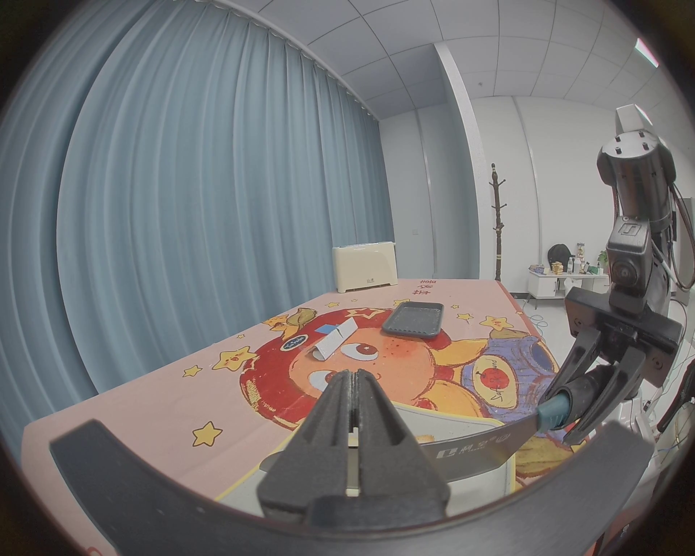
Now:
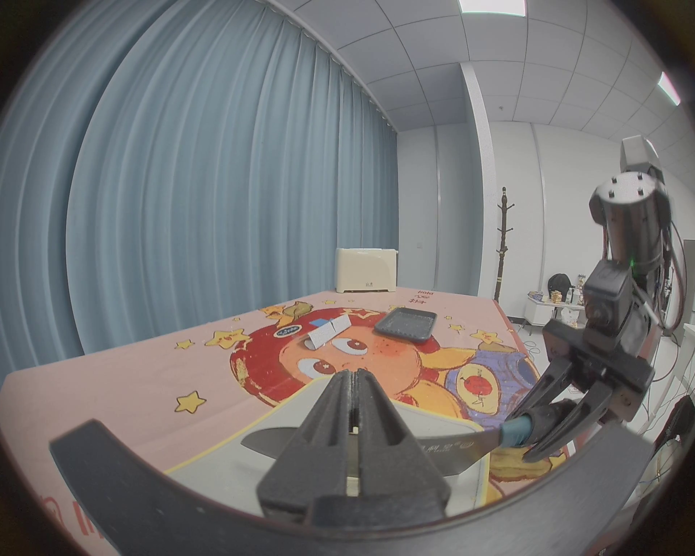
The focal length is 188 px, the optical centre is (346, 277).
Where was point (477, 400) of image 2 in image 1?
[496, 395]
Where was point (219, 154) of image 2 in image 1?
[200, 168]
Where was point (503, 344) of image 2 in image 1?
[514, 329]
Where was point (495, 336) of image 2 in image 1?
[505, 321]
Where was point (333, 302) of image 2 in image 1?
[336, 304]
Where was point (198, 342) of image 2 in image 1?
[205, 367]
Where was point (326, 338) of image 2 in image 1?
[334, 346]
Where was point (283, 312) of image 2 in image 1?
[287, 322]
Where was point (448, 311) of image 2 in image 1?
[454, 299]
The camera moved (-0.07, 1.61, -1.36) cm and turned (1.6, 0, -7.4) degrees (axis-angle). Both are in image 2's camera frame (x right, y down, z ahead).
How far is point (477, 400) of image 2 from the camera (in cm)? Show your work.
In image 1: (496, 395)
Lens distortion: too large to triangulate
Depth by eye ~ 16.5 cm
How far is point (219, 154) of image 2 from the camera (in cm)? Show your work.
In image 1: (200, 168)
Lens distortion: too large to triangulate
Depth by eye ~ 67.9 cm
